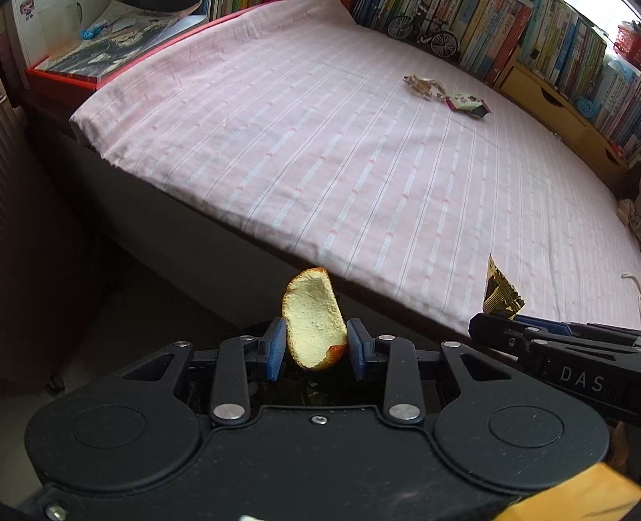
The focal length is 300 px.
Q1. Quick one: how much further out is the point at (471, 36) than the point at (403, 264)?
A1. 243 mm.

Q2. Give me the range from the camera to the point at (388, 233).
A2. 255 mm.

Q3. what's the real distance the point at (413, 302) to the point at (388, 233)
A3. 65 mm.

